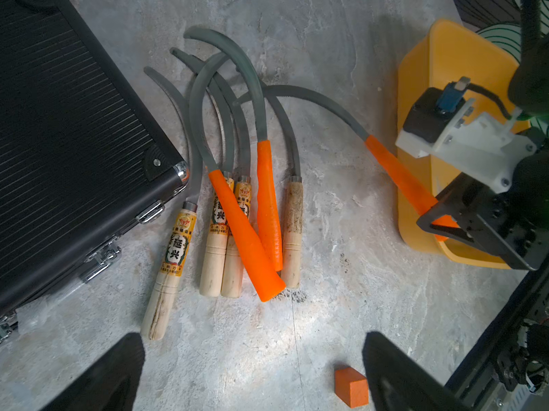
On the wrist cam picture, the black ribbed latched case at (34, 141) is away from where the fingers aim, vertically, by 5.1 cm up.
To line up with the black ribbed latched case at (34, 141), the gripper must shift left.
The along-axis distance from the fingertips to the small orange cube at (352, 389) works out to 9.9 cm.
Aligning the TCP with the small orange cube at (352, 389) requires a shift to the right.
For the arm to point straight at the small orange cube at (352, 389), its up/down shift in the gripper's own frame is 23.0 cm down.
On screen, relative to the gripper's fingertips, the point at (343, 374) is lower.
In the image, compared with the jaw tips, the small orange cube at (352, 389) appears lower.
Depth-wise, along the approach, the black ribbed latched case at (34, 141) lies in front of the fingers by 12.3 cm.
